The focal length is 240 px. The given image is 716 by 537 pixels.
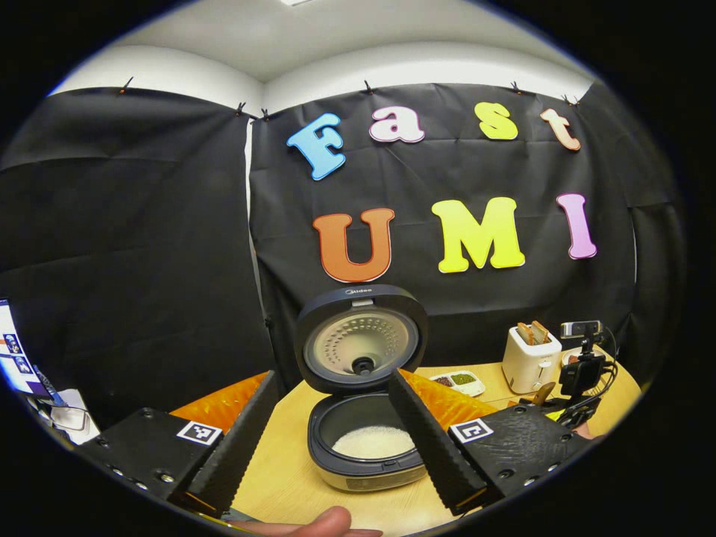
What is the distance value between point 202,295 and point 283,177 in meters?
0.641

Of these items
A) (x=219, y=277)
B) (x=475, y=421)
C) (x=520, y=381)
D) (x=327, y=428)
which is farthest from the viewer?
(x=219, y=277)

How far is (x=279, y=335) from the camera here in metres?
0.980

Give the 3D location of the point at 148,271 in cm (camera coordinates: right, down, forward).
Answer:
(-65.5, 1.2, 53.4)

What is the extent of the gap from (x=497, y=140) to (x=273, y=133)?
0.983m

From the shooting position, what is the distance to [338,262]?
0.888 m

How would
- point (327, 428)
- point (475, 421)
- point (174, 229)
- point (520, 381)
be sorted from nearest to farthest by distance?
1. point (475, 421)
2. point (327, 428)
3. point (520, 381)
4. point (174, 229)

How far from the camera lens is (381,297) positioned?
323 millimetres

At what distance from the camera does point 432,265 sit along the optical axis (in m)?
0.797

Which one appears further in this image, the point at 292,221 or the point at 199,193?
the point at 292,221

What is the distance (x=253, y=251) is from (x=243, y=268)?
0.364 ft

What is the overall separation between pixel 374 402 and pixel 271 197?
36.57 inches

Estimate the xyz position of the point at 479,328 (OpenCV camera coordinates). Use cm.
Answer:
(43.4, 23.9, 74.7)

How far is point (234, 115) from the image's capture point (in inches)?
32.03

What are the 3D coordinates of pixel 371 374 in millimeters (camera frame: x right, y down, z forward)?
(27, 219, 395)

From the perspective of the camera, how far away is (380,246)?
2.785 feet

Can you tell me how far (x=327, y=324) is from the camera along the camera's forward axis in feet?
1.104

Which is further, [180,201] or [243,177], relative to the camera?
[243,177]

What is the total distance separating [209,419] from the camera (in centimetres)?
7.0

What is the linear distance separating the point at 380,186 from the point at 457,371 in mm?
769

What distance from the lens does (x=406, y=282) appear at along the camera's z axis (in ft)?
2.685

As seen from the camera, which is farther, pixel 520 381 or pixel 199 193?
pixel 199 193

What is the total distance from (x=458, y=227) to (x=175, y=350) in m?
1.081
